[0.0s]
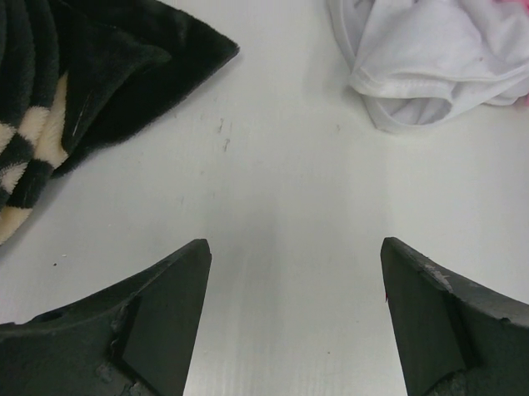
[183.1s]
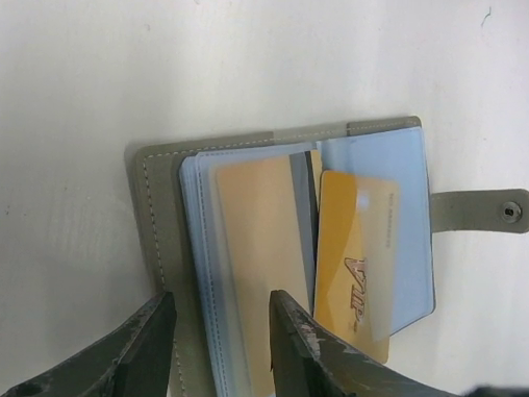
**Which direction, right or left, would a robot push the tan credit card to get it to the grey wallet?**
Right.

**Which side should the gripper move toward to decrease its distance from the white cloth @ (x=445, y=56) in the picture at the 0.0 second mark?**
Right.

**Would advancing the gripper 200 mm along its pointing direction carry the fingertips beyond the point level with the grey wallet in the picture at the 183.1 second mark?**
Yes.

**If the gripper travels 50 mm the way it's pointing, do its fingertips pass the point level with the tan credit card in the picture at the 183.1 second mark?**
Yes.

